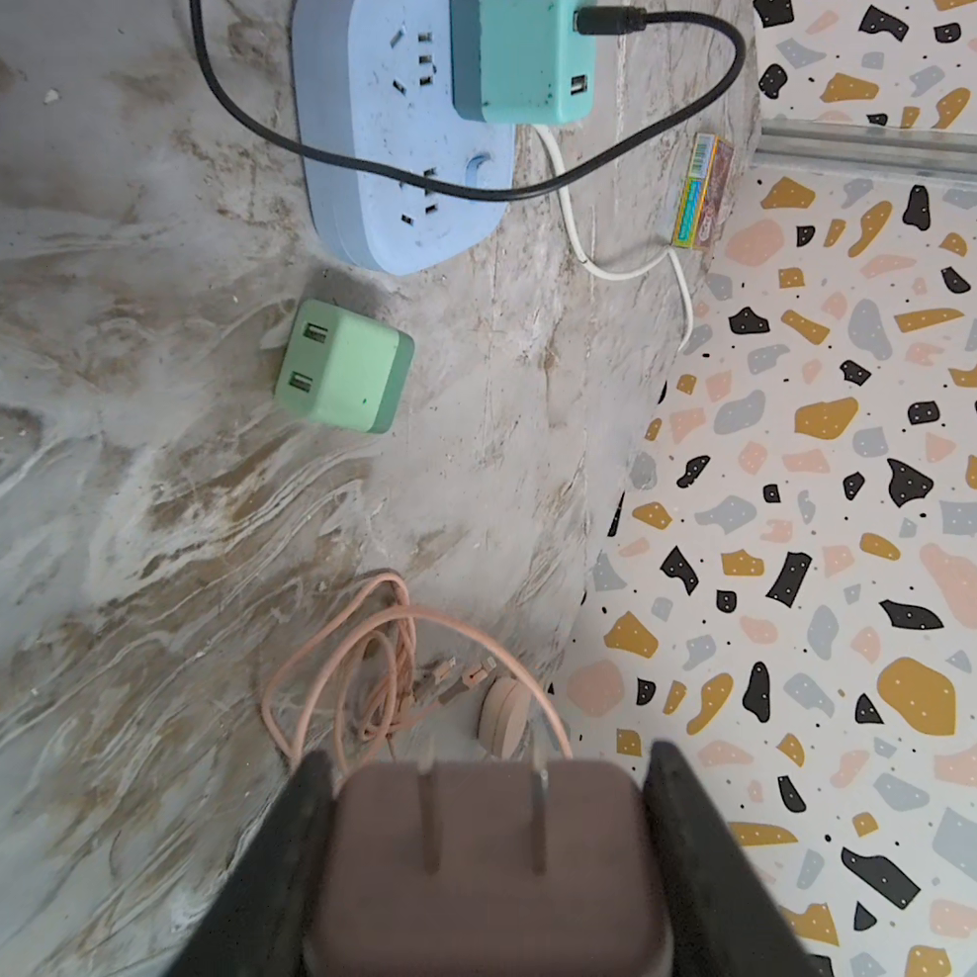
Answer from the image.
### need width of the green adapter at 345,361
Report lengths in millimeters.
47

### Along the viewing direction, how far away is the power strip in millimeters?
210

### Work out how far the teal charger at 523,55 is from the power strip at 372,47. Report lengths in millimeters.
50

